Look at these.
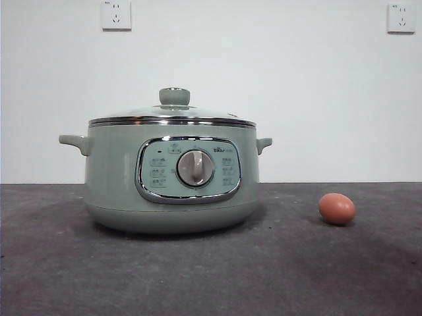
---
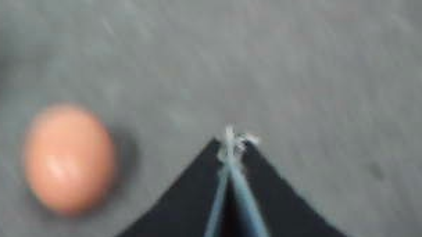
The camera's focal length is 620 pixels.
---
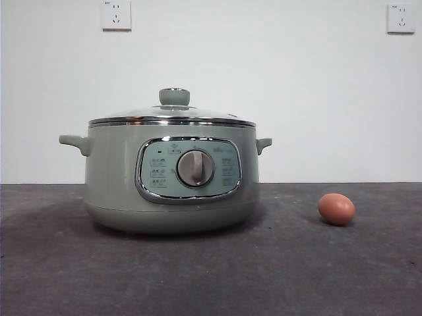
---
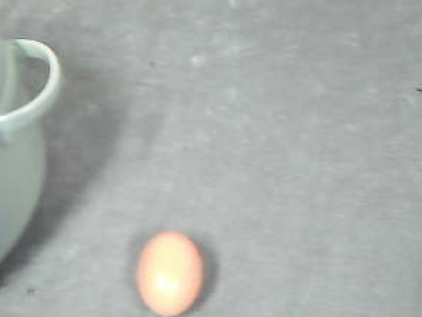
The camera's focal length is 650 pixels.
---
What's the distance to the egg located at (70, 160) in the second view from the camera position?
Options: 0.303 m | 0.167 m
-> 0.303 m
